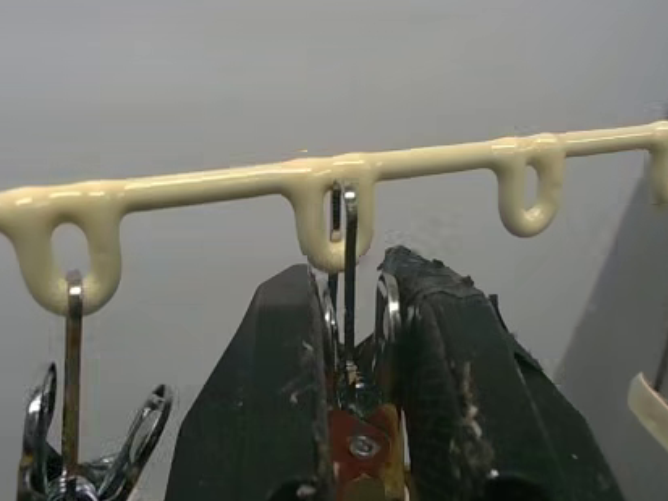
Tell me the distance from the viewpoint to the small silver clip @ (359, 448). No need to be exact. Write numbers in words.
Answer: Ten centimetres
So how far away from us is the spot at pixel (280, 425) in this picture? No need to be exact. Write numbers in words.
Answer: Six centimetres
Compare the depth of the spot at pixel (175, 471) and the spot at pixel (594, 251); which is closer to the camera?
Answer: The spot at pixel (175, 471)
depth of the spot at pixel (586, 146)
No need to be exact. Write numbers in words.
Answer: Thirteen centimetres
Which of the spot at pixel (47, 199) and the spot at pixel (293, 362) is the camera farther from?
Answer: The spot at pixel (47, 199)
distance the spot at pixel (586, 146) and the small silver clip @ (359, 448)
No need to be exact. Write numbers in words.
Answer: Eight centimetres
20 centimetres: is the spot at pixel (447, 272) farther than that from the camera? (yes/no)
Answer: No
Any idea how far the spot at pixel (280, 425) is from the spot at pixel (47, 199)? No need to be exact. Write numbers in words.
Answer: Six centimetres
